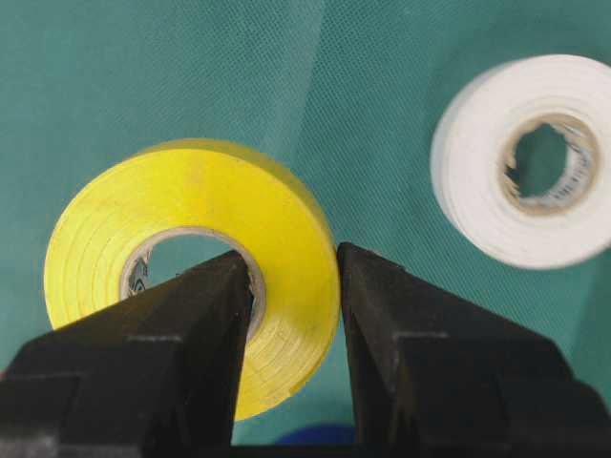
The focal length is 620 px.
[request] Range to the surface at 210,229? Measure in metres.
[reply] 0.141 m
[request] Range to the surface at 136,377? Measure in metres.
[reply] 0.080 m
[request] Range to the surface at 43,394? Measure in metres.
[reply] 0.079 m
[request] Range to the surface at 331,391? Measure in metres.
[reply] 0.261 m
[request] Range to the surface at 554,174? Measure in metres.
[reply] 0.235 m
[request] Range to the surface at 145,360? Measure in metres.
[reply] 0.084 m
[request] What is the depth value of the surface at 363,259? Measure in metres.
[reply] 0.132 m
